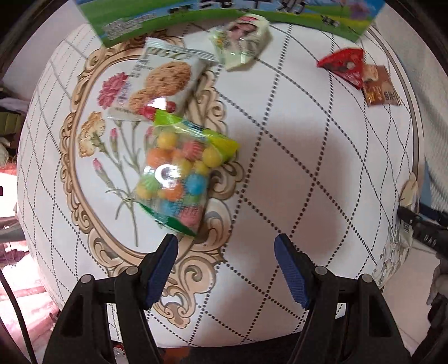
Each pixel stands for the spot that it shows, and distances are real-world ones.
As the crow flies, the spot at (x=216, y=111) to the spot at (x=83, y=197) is 0.143 meters.
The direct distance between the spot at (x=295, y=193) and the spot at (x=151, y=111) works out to 0.127 meters.
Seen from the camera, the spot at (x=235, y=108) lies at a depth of 0.114 meters.
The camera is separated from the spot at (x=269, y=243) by 0.119 meters.
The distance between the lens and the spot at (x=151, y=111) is 0.118 meters.
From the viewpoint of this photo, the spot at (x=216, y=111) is 0.115 meters away.
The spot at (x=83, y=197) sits 0.120 meters from the camera.
